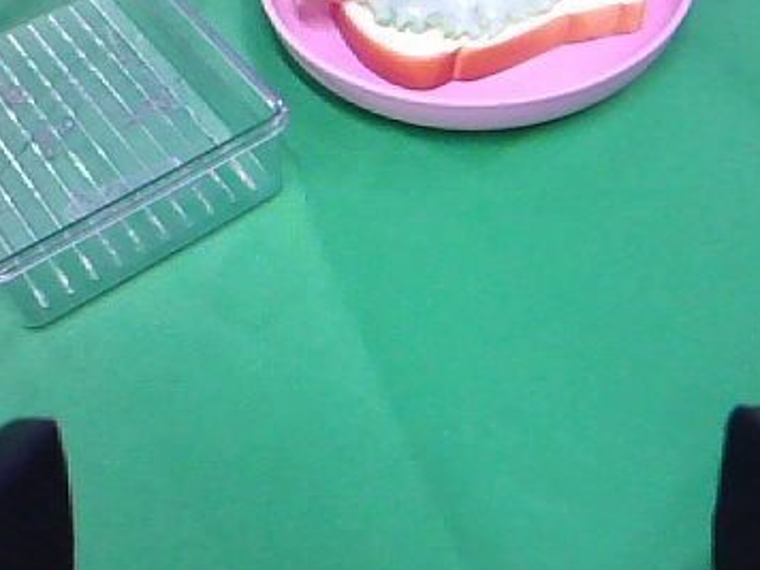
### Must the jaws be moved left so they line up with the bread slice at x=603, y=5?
No

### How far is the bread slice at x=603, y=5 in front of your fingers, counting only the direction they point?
About 15.5 inches

